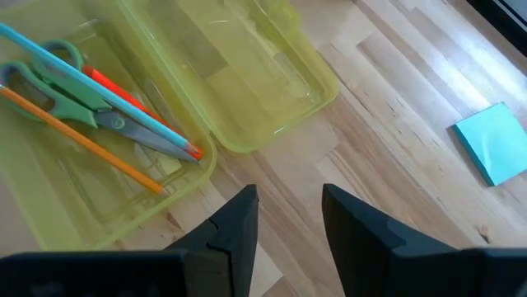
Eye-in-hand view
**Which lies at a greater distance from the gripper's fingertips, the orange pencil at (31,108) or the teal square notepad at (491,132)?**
The teal square notepad

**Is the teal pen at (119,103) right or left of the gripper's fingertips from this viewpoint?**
Left

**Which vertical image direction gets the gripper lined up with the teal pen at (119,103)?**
Up

